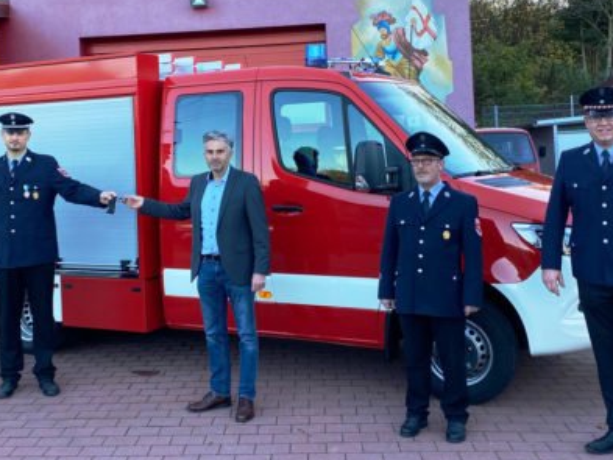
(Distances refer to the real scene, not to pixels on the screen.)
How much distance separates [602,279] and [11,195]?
13.5 ft

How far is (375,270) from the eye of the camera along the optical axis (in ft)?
17.7

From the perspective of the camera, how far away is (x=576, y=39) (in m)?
29.5

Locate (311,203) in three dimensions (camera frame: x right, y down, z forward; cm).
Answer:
(3, -20, 551)

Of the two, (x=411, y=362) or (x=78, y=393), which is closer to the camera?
(x=411, y=362)

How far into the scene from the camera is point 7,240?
5653mm

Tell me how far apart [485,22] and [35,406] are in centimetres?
2879

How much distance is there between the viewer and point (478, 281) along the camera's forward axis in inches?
182

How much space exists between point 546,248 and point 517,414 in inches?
54.7

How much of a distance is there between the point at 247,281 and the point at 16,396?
2.24 meters

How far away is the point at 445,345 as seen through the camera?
4.80 metres

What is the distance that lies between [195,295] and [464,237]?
88.6 inches

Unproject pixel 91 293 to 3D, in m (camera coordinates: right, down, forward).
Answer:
(-1.81, 0.54, 6.32)

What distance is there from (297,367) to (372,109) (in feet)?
7.75

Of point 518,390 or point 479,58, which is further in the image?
point 479,58

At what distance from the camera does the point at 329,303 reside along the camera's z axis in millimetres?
5571

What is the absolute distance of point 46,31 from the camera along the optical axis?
429 inches

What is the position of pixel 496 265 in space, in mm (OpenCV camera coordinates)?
(1217, 221, 5071)

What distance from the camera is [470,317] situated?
5.28 metres

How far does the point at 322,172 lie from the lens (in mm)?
5524

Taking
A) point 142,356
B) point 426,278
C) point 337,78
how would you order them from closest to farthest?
point 426,278 → point 337,78 → point 142,356

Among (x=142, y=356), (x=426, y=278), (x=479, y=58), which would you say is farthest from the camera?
(x=479, y=58)

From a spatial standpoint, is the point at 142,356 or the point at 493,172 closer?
the point at 493,172
